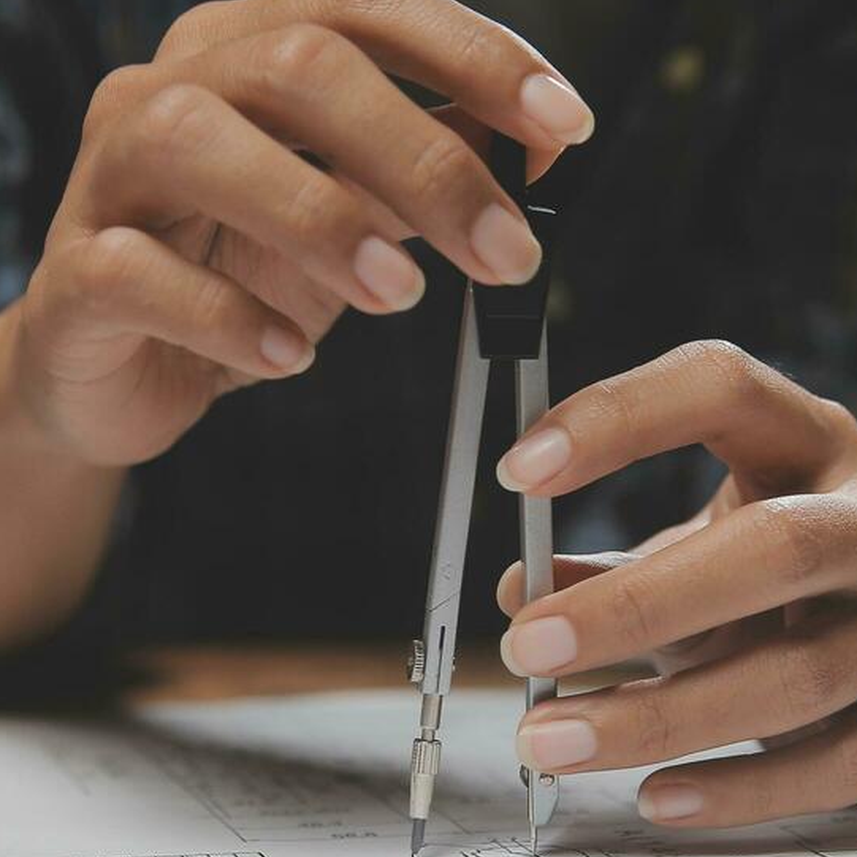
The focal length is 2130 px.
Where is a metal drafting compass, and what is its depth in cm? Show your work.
Location: (445, 556)
Edge pixels: (417, 856), (515, 144)
Size in pixels = sqrt((515 - 417)^2 + (856 - 144)^2) = 719 px
True size ≈ 14.0 cm
Distance = focal length * true size / size in pixels = 2130 * 14.0 / 719 = 41.5 cm
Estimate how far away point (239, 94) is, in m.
0.415
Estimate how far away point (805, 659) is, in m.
0.450
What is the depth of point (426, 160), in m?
0.400
